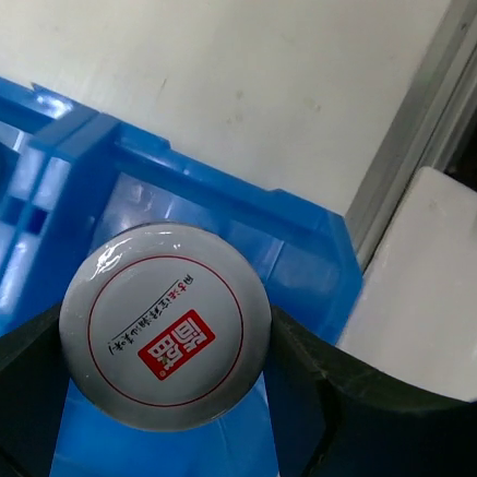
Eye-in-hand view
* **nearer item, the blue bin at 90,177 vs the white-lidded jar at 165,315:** The white-lidded jar.
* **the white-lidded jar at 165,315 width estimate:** 5.8 centimetres.
